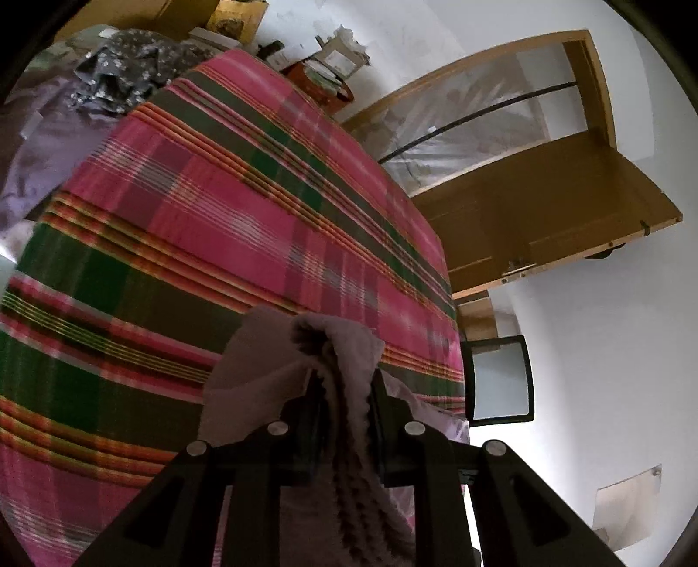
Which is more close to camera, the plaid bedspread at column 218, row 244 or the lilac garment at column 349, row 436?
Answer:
lilac garment
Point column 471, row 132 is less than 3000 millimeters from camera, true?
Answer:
yes
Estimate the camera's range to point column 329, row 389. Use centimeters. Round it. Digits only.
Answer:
10
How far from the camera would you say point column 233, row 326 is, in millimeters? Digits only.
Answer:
196
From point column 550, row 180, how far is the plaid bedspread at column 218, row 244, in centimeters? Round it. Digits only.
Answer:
167
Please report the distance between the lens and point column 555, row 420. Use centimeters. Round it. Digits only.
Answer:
87
